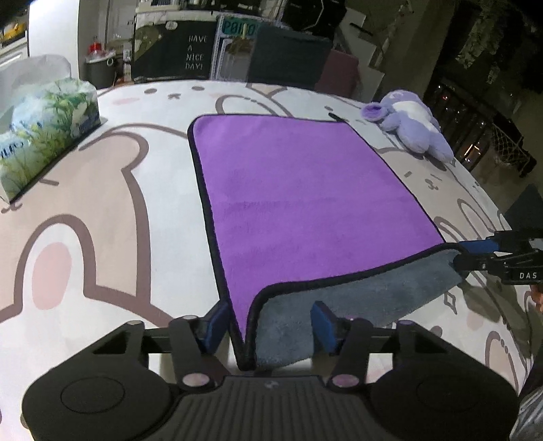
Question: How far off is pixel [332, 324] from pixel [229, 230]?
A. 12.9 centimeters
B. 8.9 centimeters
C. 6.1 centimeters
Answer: A. 12.9 centimeters

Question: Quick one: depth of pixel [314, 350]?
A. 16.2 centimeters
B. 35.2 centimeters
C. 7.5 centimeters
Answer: A. 16.2 centimeters

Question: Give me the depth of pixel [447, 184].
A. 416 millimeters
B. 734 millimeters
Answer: A. 416 millimeters

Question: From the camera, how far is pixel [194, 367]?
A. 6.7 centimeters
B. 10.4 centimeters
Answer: A. 6.7 centimeters

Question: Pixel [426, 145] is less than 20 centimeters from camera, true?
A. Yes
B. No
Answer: B. No

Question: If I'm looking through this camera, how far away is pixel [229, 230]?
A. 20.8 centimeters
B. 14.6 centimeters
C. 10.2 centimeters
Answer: A. 20.8 centimeters

